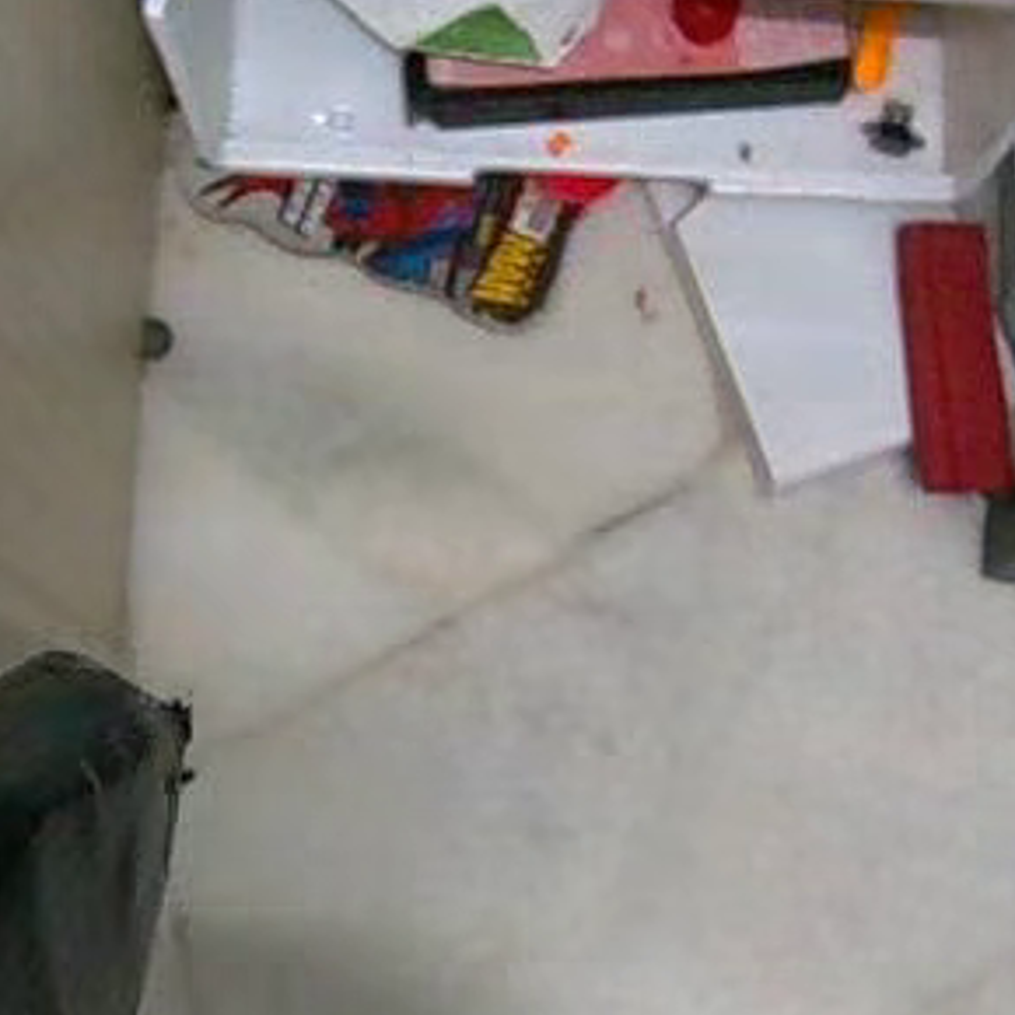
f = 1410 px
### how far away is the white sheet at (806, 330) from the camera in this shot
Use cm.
69.3

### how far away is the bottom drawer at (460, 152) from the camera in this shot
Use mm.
659

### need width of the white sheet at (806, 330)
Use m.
0.095

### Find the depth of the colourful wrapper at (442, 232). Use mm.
696

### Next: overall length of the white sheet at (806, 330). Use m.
0.140

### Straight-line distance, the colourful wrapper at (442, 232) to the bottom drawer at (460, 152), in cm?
4.7

